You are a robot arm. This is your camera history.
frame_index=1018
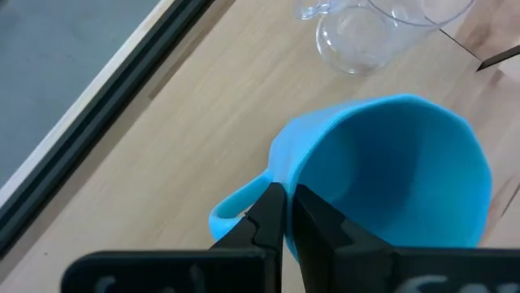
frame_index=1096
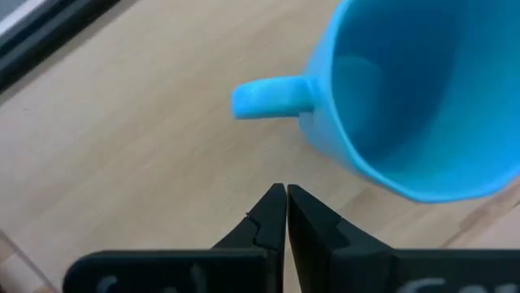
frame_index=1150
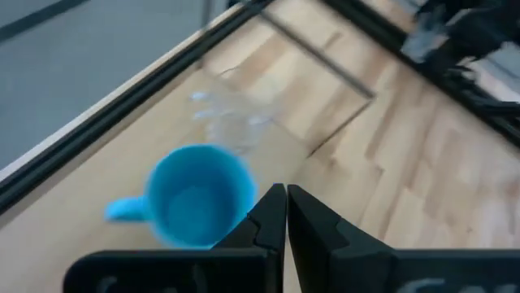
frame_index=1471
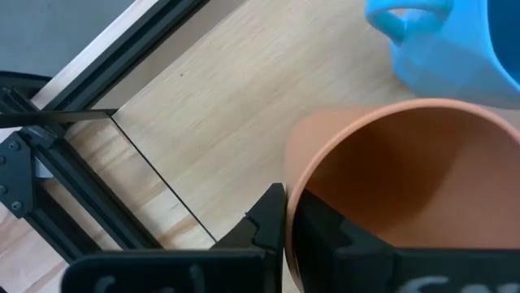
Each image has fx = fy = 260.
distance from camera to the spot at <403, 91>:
204 millimetres
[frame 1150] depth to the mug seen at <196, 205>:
282 millimetres
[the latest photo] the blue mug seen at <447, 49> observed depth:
129 millimetres
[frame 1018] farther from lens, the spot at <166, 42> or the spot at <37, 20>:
the spot at <37, 20>
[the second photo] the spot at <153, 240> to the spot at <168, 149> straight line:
64 millimetres
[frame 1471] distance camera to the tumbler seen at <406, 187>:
139 millimetres
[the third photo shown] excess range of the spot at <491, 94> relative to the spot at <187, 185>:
313 millimetres
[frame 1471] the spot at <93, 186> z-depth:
250 millimetres
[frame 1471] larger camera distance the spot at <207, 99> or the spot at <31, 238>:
the spot at <31, 238>
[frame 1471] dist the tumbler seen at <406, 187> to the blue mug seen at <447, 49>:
72 millimetres
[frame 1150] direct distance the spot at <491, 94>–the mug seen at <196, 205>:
699 millimetres
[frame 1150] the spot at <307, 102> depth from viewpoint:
445 millimetres
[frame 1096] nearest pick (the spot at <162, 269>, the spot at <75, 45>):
the spot at <162, 269>
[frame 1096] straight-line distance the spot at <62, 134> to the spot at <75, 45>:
63 millimetres
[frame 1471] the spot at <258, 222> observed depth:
71 millimetres
